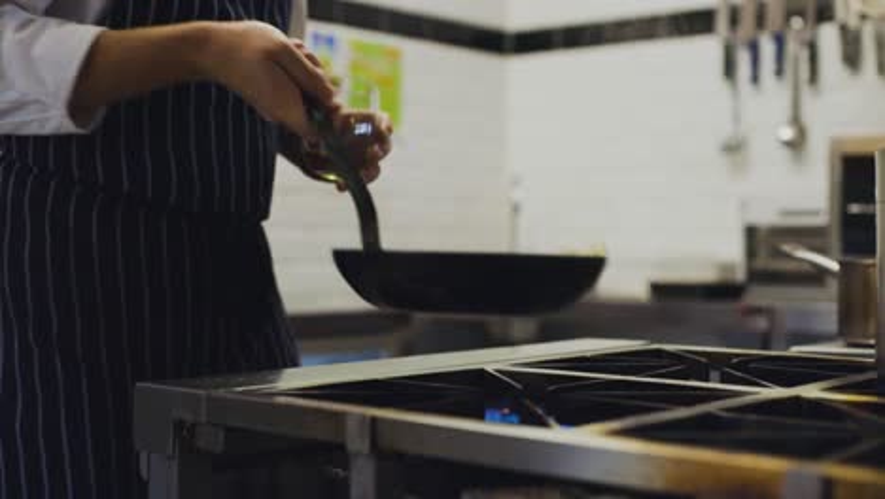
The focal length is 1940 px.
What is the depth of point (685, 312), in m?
4.104
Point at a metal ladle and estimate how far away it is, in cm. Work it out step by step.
Pixel: (795, 123)
Edge pixels: (793, 148), (797, 16)
Apparent size = sqrt((797 - 793)^2 + (148 - 16)^2) = 132 px
True size ≈ 31.0 cm
Depth = focal length * true size / apparent size = 1940 * 31.0 / 132 = 455.6 cm
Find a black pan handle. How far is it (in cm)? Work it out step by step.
Pixel: (347, 172)
Edge pixels: (309, 95), (381, 248)
Apparent size = sqrt((381 - 309)^2 + (248 - 95)^2) = 169 px
True size ≈ 17.0 cm
Depth = focal length * true size / apparent size = 1940 * 17.0 / 169 = 195.1 cm
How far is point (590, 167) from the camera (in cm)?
506.3
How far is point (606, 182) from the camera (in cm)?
503.1
